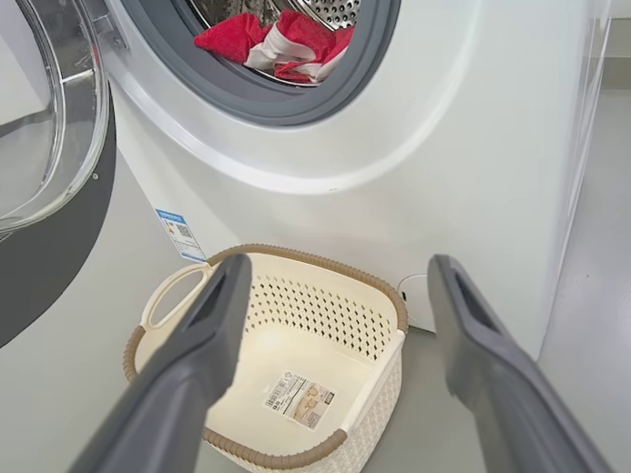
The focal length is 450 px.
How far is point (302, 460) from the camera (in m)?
0.35
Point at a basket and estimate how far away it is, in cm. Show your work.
Location: (371, 296)
Edge pixels: (224, 455), (318, 256)
Apparent span = sqrt((318 - 224)^2 + (455 - 256)^2) = 220 px
Real span ≈ 24.0 cm
Depth = focal length * real span / apparent span = 450 * 24.0 / 220 = 49.1 cm
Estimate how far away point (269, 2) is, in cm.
70.0
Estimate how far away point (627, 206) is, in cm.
67.7
